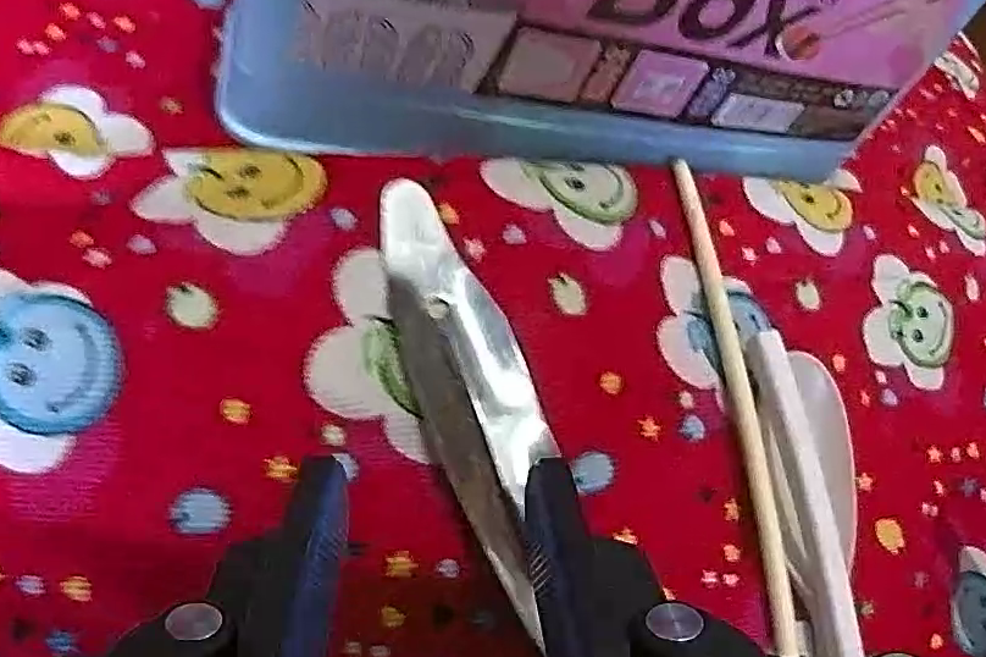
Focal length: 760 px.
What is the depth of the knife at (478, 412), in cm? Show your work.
Real size ≈ 2.2 cm
Edge pixels: (424, 432), (536, 392)
Apparent size = √((536 - 424)² + (432 - 392)²) = 119 px
Depth = focal length × real size / apparent size = 760 × 2.2 / 119 = 14.1 cm
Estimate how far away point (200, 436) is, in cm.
12.6
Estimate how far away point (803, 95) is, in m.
0.175
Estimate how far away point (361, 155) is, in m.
0.164
